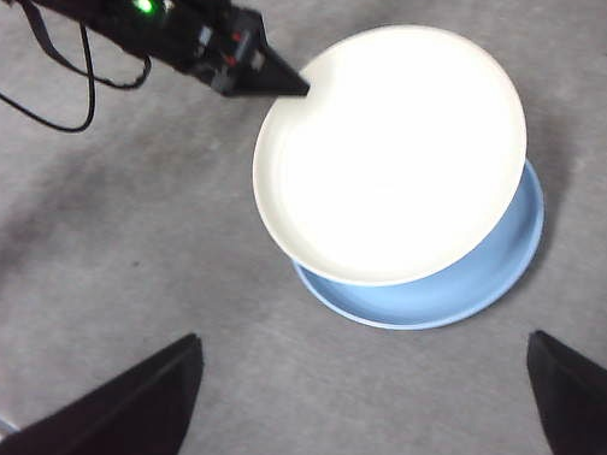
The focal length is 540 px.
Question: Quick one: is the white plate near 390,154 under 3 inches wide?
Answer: no

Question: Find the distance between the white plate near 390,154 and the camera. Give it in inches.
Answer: 15.8

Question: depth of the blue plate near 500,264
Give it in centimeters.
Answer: 40.4

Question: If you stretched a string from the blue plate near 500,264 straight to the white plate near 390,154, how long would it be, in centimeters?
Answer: 11.5

